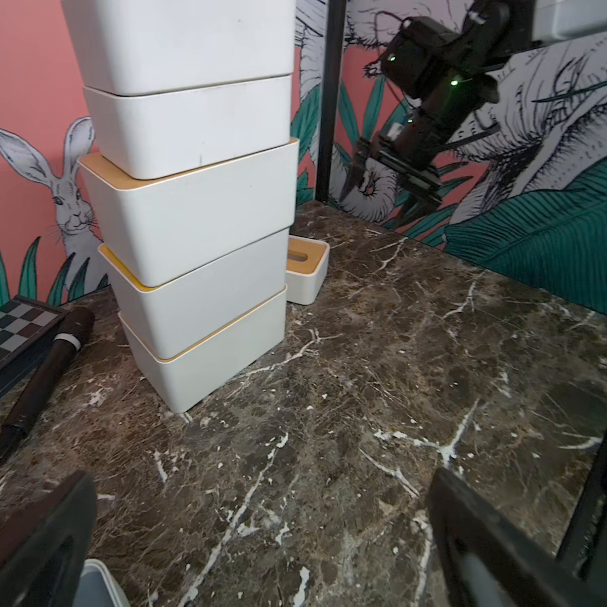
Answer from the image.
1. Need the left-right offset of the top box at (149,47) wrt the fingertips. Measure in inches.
left 3.0 inches
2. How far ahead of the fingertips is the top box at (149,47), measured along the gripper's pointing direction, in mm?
231 millimeters
